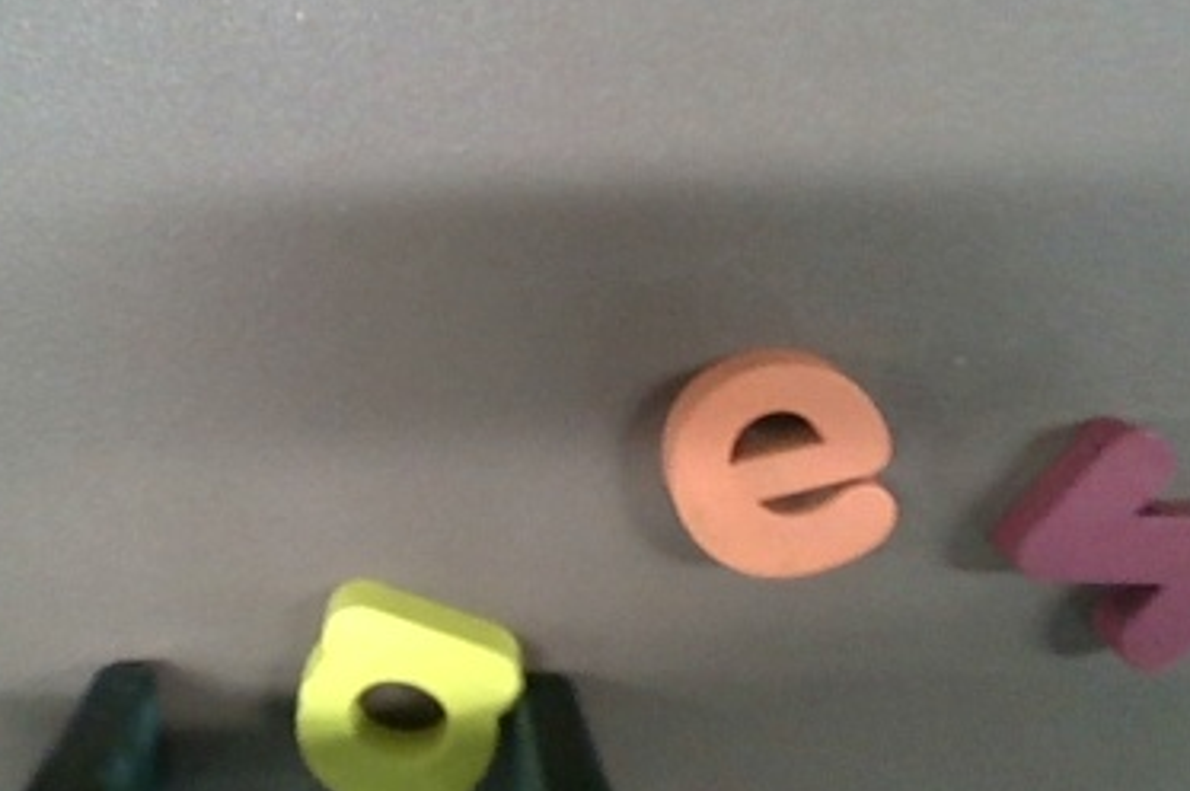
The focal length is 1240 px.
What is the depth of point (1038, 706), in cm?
15.1
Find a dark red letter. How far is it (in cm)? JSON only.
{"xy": [1134, 534], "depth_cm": 14.0}
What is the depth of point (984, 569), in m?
0.149
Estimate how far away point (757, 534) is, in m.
0.142
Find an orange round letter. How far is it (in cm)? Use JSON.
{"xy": [776, 464], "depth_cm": 14.1}
